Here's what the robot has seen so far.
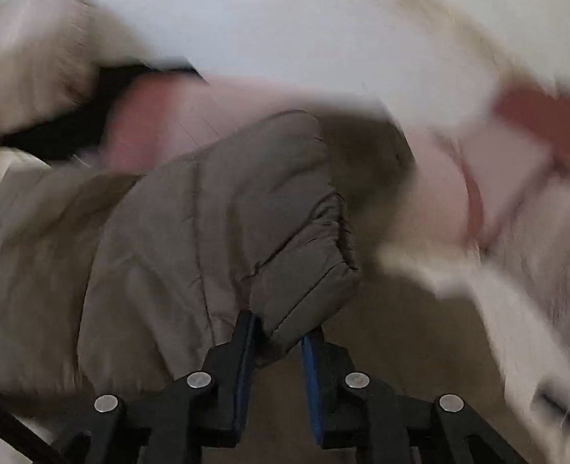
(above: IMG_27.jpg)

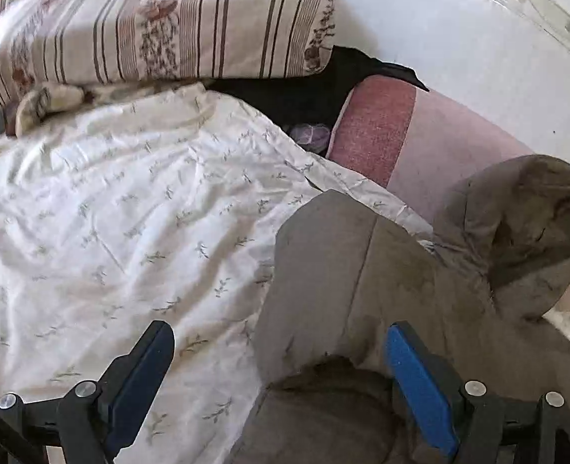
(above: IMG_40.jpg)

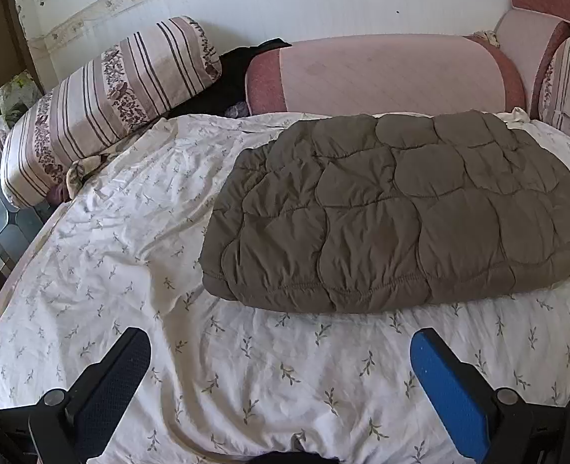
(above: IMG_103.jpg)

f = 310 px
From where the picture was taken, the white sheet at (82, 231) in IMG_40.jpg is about two hundred seventy-seven millimetres away.
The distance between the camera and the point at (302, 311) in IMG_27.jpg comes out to one hundred two millimetres.
